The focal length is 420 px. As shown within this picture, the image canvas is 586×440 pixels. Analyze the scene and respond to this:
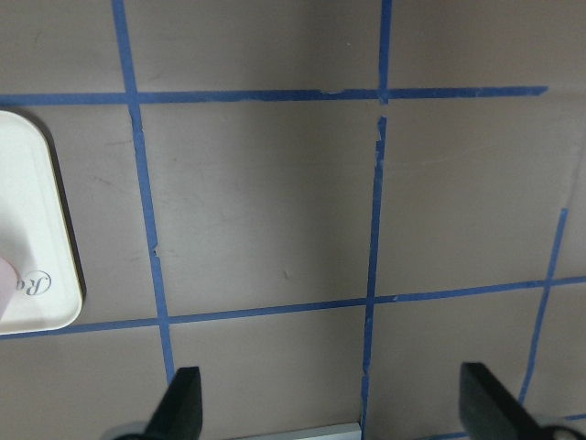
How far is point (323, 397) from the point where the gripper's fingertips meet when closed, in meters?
0.43

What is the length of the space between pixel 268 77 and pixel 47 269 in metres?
0.29

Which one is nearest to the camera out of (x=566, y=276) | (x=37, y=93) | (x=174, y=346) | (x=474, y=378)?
(x=474, y=378)

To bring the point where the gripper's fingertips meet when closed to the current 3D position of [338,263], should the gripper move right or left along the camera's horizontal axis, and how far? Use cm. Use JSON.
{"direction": "right", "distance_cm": 3.7}

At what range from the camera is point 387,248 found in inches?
19.40

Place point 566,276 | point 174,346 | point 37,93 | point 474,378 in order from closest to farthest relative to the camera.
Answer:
point 474,378
point 37,93
point 174,346
point 566,276

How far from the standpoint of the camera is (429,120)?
445 mm

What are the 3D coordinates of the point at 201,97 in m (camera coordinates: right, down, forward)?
(-0.088, -0.116, 0.399)

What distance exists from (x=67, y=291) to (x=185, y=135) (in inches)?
8.15

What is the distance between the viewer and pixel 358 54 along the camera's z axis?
16.07 inches

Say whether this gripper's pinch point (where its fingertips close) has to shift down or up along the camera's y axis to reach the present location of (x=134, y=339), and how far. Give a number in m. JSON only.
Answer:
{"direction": "down", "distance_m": 0.076}

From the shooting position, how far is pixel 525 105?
45.7 centimetres

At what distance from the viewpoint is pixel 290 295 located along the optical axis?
1.619ft

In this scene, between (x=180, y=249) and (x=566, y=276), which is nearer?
(x=180, y=249)

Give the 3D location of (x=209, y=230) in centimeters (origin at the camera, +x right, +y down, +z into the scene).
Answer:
(-9.1, 0.9, 44.8)

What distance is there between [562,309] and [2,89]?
692 mm

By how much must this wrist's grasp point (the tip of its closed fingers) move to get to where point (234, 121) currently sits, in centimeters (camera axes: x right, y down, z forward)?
(-7.1, -15.5, 25.2)

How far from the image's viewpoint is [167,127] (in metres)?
0.40

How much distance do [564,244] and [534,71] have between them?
8.86 inches

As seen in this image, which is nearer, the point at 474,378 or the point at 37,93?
the point at 474,378

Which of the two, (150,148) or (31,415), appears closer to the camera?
(150,148)

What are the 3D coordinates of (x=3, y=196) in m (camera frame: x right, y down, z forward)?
(-0.276, -0.024, 0.399)

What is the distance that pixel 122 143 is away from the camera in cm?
40.2

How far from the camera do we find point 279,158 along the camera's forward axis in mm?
432

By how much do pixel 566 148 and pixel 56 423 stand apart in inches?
26.71

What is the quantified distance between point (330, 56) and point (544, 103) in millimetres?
244

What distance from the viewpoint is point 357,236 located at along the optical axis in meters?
0.48
